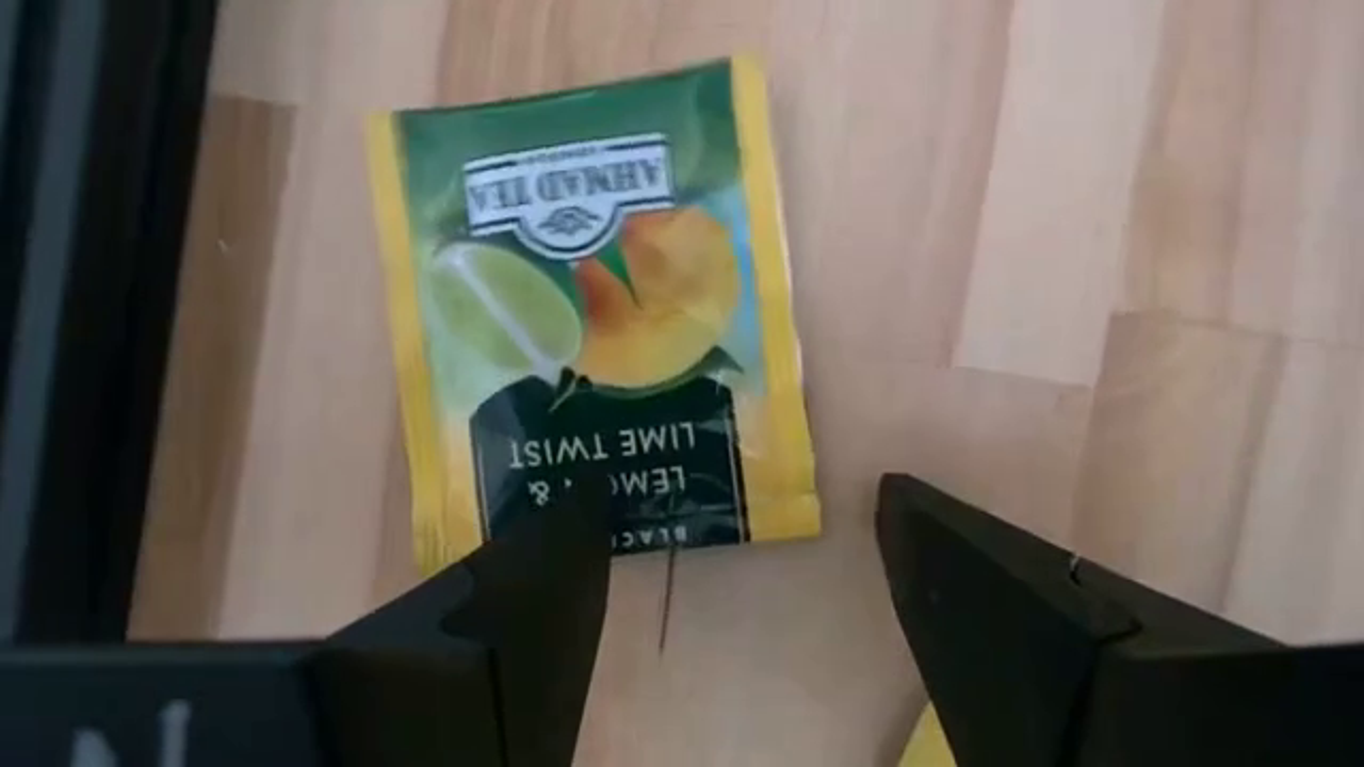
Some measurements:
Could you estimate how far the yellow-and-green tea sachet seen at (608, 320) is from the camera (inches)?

4.2

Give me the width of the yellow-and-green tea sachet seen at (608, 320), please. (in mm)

63

